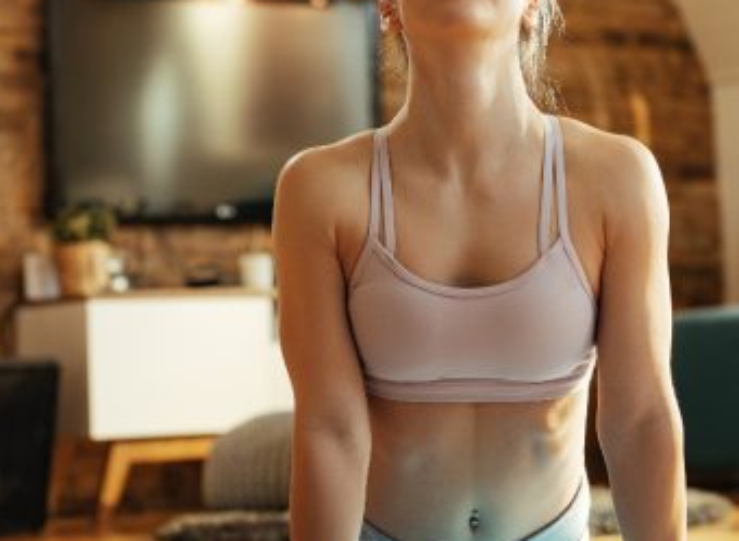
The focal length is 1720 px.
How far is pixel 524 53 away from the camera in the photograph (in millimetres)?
2357

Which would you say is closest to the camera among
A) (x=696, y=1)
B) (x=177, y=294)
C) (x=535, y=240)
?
(x=535, y=240)

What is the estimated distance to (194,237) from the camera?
5.76 metres

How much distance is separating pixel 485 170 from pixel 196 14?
147 inches

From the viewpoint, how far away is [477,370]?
215 cm

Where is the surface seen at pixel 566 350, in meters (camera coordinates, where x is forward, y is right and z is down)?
(2.14, 0.24, 0.10)

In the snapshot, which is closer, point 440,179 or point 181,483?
point 440,179

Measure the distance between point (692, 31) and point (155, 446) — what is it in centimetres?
305

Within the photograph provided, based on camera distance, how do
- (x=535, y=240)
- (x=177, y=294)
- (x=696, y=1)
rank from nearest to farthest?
(x=535, y=240) → (x=177, y=294) → (x=696, y=1)

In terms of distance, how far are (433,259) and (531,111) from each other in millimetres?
237

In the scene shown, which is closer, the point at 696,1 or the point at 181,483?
the point at 181,483

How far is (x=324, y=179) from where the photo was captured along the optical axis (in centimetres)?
213

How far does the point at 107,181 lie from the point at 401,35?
3.33m

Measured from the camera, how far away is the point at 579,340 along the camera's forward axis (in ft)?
7.01

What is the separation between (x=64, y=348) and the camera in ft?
16.8

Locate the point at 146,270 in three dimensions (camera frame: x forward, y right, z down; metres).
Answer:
(5.65, -0.74, 0.00)

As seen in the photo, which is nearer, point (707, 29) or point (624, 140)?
point (624, 140)

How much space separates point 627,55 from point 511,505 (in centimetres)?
471

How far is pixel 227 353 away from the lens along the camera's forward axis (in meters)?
5.18

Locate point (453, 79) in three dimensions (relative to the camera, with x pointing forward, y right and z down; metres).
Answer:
(2.11, 0.10, -0.23)

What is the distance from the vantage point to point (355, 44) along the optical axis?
6.02 meters

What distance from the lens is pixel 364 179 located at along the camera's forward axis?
214 centimetres

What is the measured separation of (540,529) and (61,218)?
321cm
